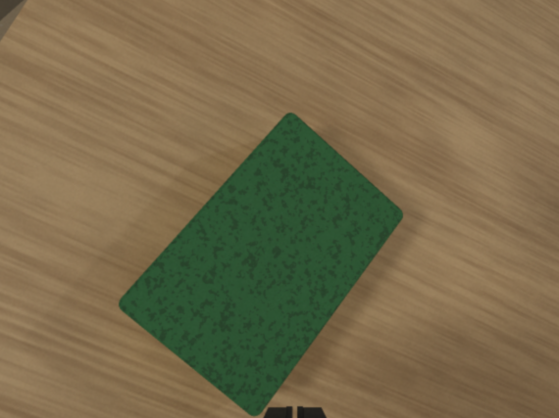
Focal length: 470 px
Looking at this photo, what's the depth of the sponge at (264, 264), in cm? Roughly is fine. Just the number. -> 16
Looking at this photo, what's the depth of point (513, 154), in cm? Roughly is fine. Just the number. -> 24
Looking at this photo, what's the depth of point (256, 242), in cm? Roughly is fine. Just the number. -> 17
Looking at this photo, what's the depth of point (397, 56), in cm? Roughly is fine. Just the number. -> 23
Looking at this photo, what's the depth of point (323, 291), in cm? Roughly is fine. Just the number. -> 17
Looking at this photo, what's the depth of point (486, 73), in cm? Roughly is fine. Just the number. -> 24
